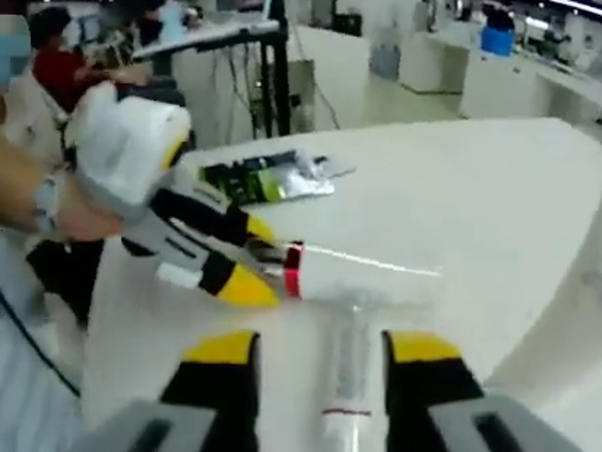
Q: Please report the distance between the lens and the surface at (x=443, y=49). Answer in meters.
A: 2.723
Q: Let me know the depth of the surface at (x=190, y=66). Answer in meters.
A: 1.430
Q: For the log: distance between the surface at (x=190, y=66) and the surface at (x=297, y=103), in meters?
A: 0.773
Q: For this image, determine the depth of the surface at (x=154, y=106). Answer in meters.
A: 0.174
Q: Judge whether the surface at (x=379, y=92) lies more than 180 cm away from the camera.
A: Yes
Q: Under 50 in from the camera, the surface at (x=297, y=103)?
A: No
